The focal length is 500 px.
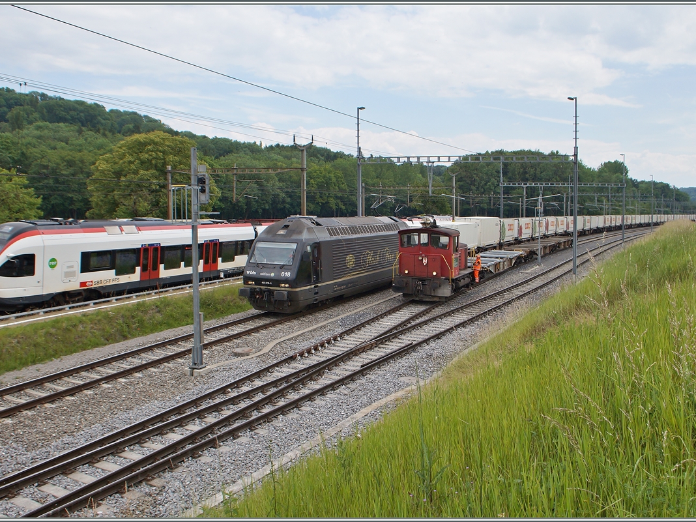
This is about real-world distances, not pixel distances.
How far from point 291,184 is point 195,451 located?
69.2m

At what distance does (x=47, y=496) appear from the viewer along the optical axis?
6.88m

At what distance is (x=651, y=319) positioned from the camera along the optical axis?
6.62m

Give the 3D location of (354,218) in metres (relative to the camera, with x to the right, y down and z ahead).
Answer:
(0.26, -1.84, 21.58)

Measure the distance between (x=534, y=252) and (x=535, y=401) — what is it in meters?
32.4

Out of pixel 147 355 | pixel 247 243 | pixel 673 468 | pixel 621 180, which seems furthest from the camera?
pixel 621 180

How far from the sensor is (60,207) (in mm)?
60027

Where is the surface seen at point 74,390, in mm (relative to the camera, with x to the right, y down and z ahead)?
(-6017, 2853, 10743)

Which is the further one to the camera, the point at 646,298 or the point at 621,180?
the point at 621,180

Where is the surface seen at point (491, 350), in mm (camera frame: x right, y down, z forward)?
(3054, 1915, 10681)

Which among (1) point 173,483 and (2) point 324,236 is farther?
(2) point 324,236

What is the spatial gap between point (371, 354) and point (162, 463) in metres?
7.06

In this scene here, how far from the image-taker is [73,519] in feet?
20.2

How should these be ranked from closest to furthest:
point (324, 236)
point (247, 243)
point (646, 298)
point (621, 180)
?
point (646, 298), point (324, 236), point (247, 243), point (621, 180)

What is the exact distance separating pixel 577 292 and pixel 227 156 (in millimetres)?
65692

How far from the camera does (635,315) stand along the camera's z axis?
728 centimetres

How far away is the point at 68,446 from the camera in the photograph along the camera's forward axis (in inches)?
329

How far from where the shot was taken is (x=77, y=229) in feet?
57.7

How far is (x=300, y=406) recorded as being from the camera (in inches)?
405

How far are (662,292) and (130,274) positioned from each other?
17649 mm

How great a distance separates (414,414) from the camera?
20.9 ft

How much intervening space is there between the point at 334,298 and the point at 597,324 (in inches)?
535

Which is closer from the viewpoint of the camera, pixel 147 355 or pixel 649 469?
pixel 649 469
